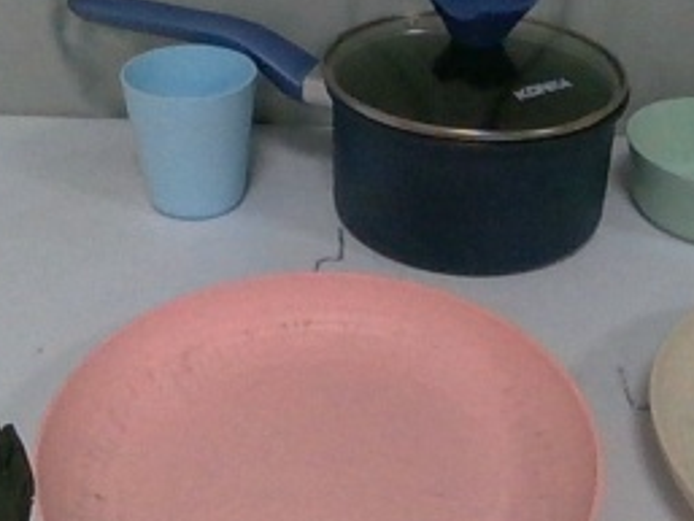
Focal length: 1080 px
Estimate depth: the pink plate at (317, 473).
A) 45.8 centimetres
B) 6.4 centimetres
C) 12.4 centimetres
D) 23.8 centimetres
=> A)
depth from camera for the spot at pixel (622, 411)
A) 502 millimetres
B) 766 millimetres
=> A)
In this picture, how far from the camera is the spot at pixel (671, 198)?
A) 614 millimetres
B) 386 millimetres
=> A)
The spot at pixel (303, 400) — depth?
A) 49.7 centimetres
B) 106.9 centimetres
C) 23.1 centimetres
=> A)
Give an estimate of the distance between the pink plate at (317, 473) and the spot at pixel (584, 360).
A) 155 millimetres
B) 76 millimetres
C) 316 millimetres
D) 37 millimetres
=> A)
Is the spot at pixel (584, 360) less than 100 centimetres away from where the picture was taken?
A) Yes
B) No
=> A)
